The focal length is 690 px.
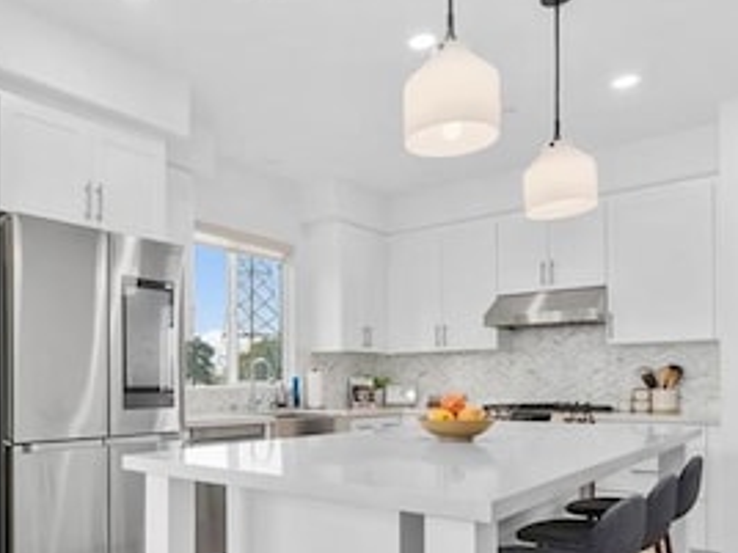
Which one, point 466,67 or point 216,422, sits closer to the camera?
point 466,67

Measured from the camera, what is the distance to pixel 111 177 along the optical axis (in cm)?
350

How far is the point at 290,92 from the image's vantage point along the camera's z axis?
13.7 feet

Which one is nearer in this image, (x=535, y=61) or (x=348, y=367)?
(x=535, y=61)

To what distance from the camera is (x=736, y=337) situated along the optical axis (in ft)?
14.8

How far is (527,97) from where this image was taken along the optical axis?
4470mm

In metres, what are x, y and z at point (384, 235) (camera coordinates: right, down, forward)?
(0.05, -0.31, 6.33)

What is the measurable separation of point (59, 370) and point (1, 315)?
0.34m

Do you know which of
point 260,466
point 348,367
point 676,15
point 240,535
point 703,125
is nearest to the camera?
point 260,466

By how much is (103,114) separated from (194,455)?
2.20 metres

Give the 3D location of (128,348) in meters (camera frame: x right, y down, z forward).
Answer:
(-1.20, 0.36, 3.22)

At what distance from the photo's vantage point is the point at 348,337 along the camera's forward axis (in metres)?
5.67

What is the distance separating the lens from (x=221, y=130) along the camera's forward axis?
15.4 feet

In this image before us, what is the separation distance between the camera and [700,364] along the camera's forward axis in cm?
519

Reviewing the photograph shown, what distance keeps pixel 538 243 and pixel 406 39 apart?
2399 mm

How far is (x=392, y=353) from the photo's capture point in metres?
6.25

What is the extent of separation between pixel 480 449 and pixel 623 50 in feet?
8.13

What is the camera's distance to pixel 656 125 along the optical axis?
16.6 feet

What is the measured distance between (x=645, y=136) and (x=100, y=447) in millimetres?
4140

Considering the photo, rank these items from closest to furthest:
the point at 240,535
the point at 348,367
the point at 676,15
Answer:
the point at 240,535 < the point at 676,15 < the point at 348,367

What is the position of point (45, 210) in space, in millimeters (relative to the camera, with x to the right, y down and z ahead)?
(-1558, -308, 3141)

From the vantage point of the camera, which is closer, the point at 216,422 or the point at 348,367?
the point at 216,422

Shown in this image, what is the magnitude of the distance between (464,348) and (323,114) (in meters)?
2.31
